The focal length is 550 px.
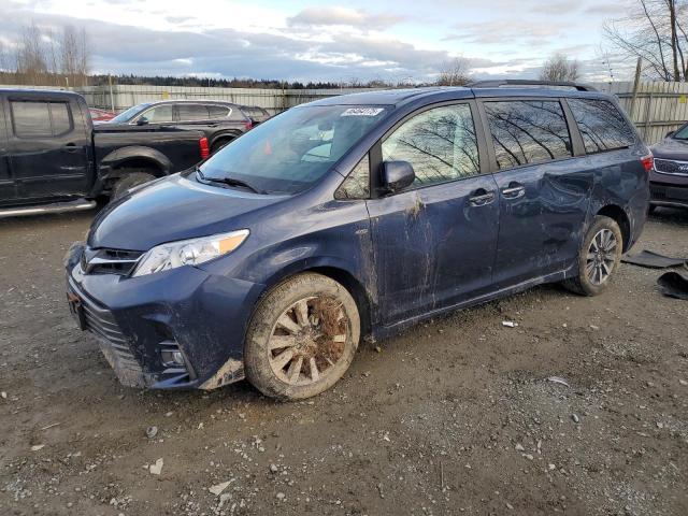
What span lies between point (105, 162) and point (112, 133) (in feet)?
1.42

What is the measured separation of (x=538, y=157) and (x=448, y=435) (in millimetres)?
2365

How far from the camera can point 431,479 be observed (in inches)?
104

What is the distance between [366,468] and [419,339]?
1553 millimetres

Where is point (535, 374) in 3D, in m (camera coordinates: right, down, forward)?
(1.26, 0.77, 3.64)

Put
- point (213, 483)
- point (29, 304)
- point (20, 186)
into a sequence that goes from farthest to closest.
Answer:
point (20, 186)
point (29, 304)
point (213, 483)

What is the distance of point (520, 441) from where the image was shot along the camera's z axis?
2928 millimetres

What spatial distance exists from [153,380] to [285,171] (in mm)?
1493

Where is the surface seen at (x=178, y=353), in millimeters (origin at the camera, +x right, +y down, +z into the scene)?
(-860, 496, 2883)

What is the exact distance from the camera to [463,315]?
4582mm

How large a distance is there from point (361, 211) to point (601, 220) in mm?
2610

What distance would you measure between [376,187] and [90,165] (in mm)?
5754

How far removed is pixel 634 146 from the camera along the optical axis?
199 inches

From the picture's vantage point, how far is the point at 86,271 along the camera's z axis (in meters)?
3.19

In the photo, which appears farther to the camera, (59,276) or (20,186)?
(20,186)

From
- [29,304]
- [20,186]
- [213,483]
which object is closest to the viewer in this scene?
[213,483]

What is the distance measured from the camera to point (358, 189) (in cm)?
334

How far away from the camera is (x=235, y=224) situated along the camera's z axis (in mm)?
2967

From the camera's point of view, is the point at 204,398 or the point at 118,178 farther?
the point at 118,178

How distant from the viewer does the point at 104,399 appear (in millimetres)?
3305

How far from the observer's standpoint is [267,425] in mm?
3053

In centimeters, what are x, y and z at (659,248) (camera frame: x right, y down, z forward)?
(396, -11, 693)

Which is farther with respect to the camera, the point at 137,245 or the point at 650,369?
the point at 650,369
